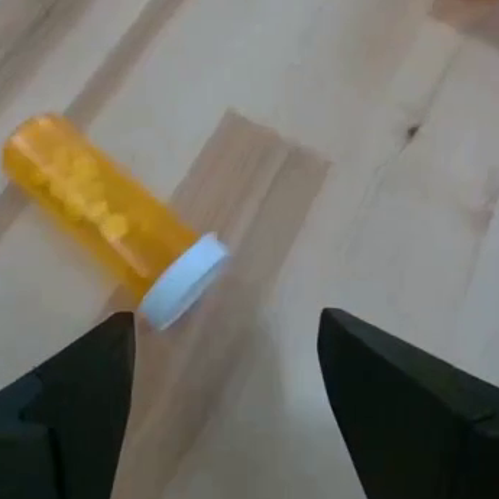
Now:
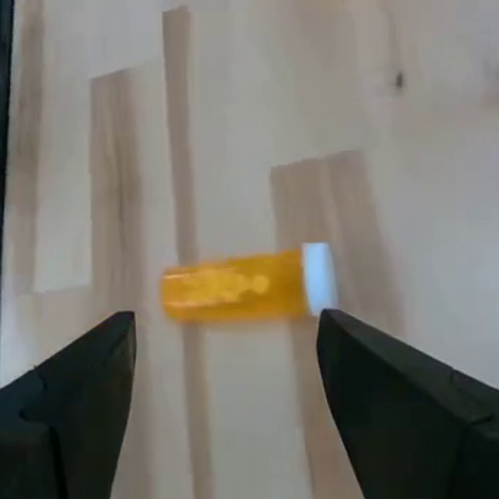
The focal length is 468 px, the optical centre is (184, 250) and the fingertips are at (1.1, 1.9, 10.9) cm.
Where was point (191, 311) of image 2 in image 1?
[30, 178]
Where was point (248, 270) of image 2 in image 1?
[117, 199]
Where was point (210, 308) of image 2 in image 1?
[48, 195]
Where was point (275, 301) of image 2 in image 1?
[117, 258]
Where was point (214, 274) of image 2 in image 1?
[87, 169]
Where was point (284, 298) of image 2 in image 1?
[130, 262]
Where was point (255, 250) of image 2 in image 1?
[146, 180]
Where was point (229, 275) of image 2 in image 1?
[95, 189]
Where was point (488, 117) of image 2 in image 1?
[458, 228]
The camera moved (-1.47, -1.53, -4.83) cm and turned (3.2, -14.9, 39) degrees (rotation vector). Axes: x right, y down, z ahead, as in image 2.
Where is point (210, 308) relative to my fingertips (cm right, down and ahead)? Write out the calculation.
Same point in image 1: (48, 195)
Lens distortion: small
Without the rotation = (48, 195) rotated by (-3.2, 14.9, -39) degrees = (169, 276)
Shift in x = 169 - 210 = -41 px
Pixels from centre = 169 - 184 = -15 px
Depth = (focal length * move right - pixels from centre * move ahead) / shift = (468 * (-1.47) - (-15) * (-4.83)) / (-41) = (-687.96 - 72.45) / (-41) = -760.41 / (-41) = 18.5 cm
Right of the camera = (x - centre x) * depth / focal length = (210 - 184) * 18.5 / 468 = 1.0 cm
Down from the camera = (y - centre y) * depth / focal length = (308 - 250) * 18.5 / 468 = 2.3 cm
From the fingertips = (right, down, depth) - fingertips = (1.0, 2.3, 18.5) - (1.1, 1.9, 10.9) = (-0.1, 0.4, 7.6) cm
Between the fingers? no
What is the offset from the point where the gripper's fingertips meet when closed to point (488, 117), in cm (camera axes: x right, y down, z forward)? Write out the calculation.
Same point in image 1: (458, 228)
Lens distortion: small
Without the rotation = (458, 228) rotated by (-3.2, 14.9, -39) degrees = (552, 7)
Shift in y = 7 - 117 = -110 px
Pixels from centre = 7 - 250 = -243 px
Depth = (focal length * move down - pixels from centre * move ahead) / shift = (468 * (-1.53) - (-243) * (-4.83)) / (-110) = (-716.04 - 1173.69) / (-110) = -1889.73 / (-110) = 17.2 cm
Right of the camera = (x - centre x) * depth / focal length = (488 - 184) * 17.2 / 468 = 11.2 cm
Down from the camera = (y - centre y) * depth / focal length = (117 - 250) * 17.2 / 468 = -4.9 cm
From the fingertips = (right, down, depth) - fingertips = (11.2, -4.9, 17.2) - (1.1, 1.9, 10.9) = (10.1, -6.8, 6.3) cm
Between the fingers? no
